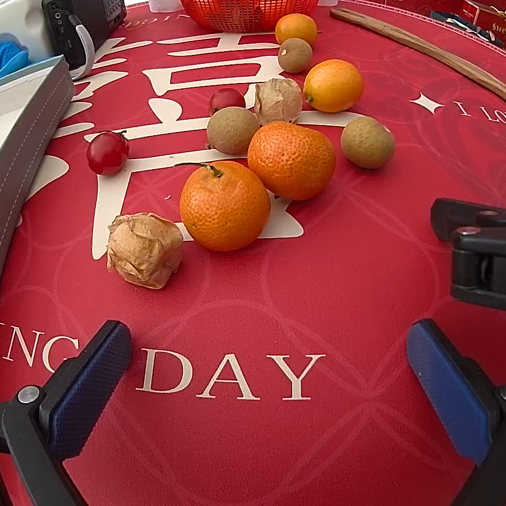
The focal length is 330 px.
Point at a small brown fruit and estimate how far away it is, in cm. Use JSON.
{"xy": [366, 140], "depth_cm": 14.6}
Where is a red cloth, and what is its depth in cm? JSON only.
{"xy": [348, 471], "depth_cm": 8.4}
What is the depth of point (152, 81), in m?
0.22
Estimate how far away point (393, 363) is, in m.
0.11
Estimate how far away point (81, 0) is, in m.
0.22
